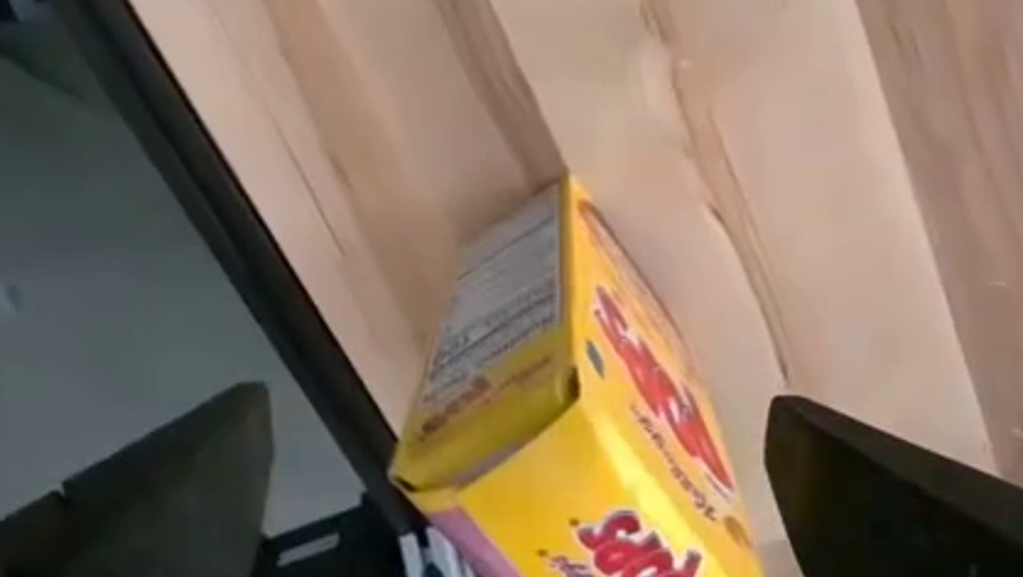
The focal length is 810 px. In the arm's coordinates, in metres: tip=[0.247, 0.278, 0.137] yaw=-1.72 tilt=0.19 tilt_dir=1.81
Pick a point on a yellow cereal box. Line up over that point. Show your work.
Yellow cereal box: pixel (560, 462)
Where the gripper would land: (559, 163)
Gap right in the picture ≈ 0.006 m
Gap up in the picture ≈ -0.015 m
Picture right, in the arm's axes = (cos(yaw), sin(yaw)) = (cos(-1.72), sin(-1.72)) = (-0.149, -0.989)
Picture up, in the arm's axes = (-sin(yaw), cos(yaw)) = (0.989, -0.149)
Move = gap right * picture right + gap up * picture up = 0.006 * (-0.149, -0.989) + (-0.015) * (0.989, -0.149) = (-0.016, -0.004) m
Goal = tip + move = (0.247, 0.278) + (-0.016, -0.004) = (0.231, 0.274) m
Length of the move = sqrt((-0.016)^2 + (-0.004)^2) = 0.016 m
Lined up before moving (within 0.02 m)? 0.016 < 0.02, so yes
